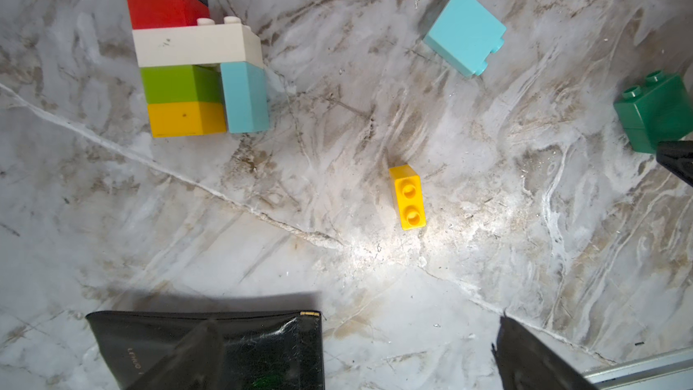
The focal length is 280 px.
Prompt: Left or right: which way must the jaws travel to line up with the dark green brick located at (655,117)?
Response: right

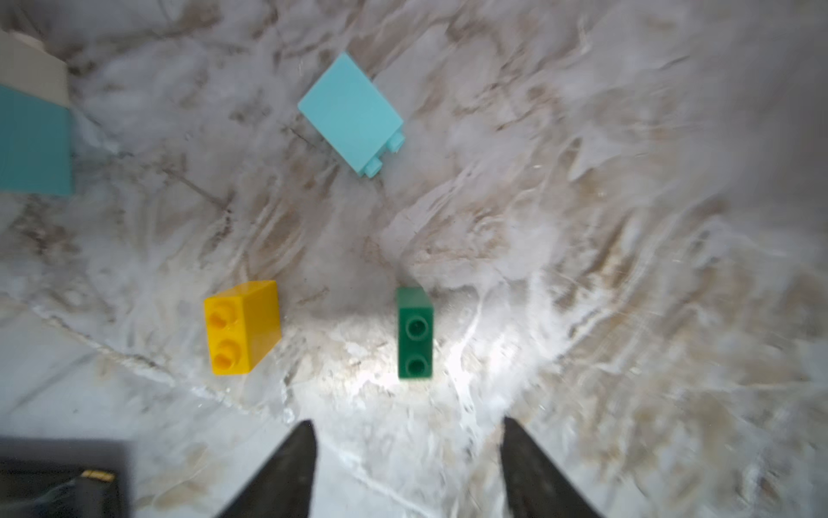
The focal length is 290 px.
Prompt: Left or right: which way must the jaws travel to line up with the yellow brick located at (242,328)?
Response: left

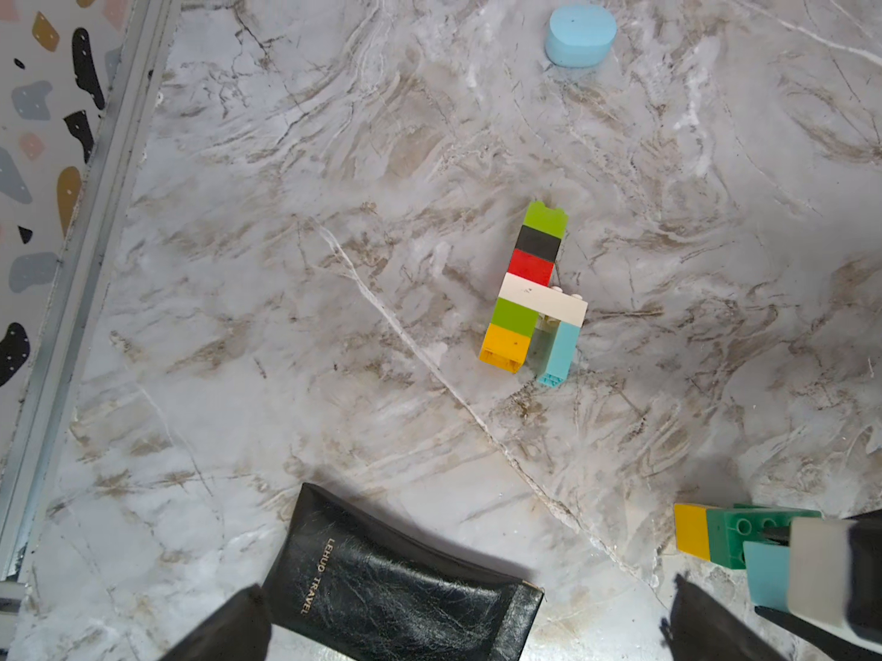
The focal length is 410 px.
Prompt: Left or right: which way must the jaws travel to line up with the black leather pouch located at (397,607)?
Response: left

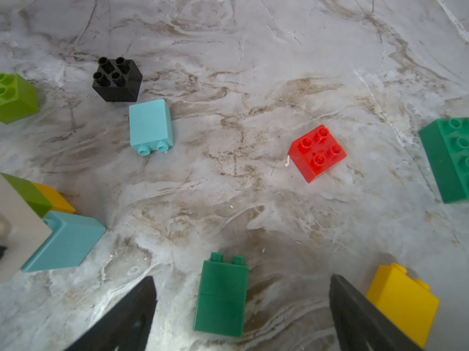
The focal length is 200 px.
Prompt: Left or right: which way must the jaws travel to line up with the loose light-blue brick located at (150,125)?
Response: left

